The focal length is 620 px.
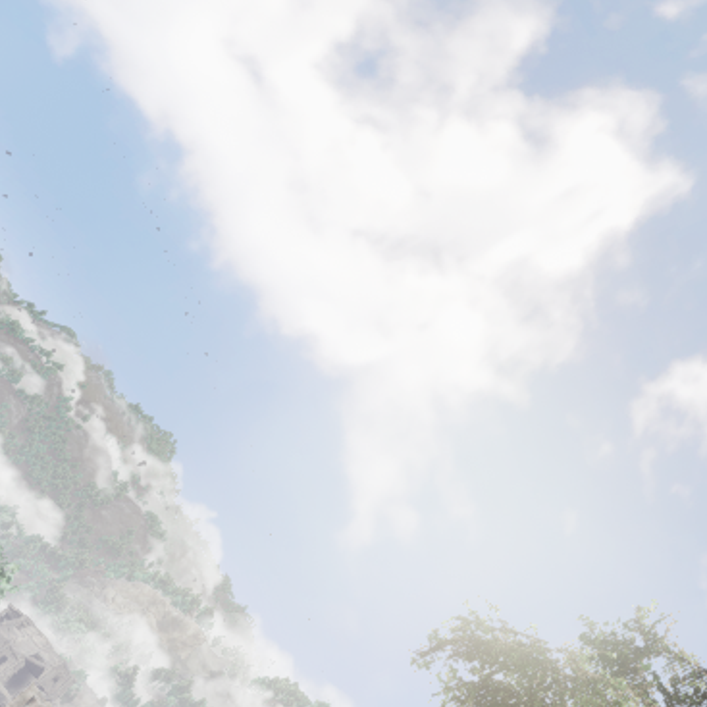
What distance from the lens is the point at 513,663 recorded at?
7877mm

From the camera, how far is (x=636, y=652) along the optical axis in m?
10.7

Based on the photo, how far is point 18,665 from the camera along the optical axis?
74.1 m

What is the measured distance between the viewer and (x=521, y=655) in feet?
24.3
